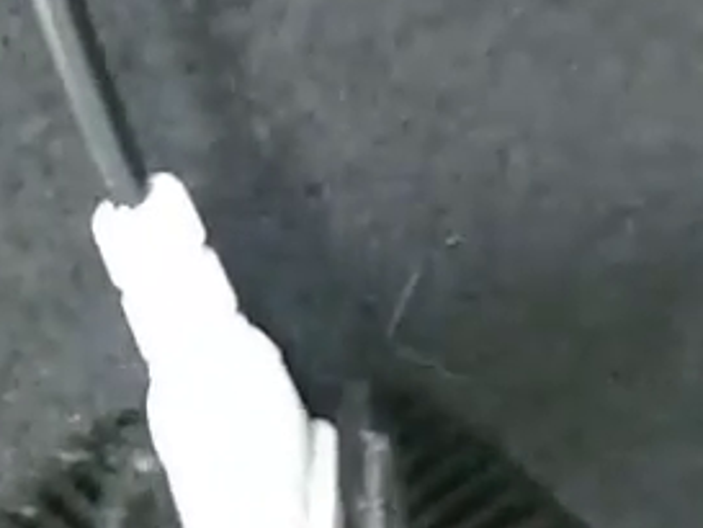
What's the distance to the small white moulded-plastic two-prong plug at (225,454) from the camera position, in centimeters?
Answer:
About 11.0 centimeters.
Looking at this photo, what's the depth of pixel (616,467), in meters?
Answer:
Maybe 0.124 meters.
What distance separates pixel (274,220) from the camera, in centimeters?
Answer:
Around 11.0 centimeters.
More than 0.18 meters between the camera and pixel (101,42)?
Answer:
nope
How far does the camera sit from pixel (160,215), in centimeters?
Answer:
It's 10.4 centimeters away.
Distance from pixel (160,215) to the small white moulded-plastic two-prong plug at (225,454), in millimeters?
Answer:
approx 24 millimeters
